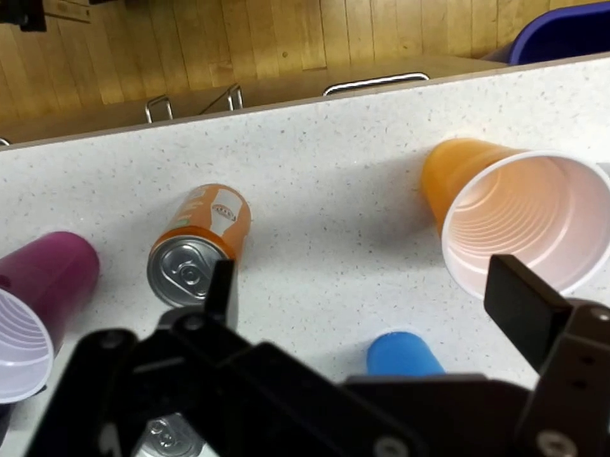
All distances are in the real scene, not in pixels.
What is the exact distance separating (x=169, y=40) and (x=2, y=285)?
1129mm

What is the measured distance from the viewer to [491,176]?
374 mm

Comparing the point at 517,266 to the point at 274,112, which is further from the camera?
the point at 274,112

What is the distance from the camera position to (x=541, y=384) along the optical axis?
8.8cm

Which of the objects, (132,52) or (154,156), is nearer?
(154,156)

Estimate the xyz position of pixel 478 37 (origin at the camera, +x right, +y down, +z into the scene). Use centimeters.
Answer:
(48.7, -54.0, 135.0)

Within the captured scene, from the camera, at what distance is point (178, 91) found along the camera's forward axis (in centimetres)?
129.7

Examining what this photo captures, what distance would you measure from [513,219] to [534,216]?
18mm

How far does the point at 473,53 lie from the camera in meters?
1.364

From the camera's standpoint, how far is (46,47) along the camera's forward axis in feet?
4.120

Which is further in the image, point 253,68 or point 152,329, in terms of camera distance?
point 253,68

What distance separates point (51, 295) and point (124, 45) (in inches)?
44.83

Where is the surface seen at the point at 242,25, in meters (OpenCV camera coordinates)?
(-0.170, -0.549, 1.247)

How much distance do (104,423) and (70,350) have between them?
407mm

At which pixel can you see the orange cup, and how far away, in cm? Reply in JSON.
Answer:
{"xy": [525, 216], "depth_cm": 32.8}

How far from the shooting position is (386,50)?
1.322 m

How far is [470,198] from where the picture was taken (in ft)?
1.249

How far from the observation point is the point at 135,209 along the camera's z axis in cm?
38.7

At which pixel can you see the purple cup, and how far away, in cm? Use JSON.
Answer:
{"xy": [62, 271], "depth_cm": 34.0}
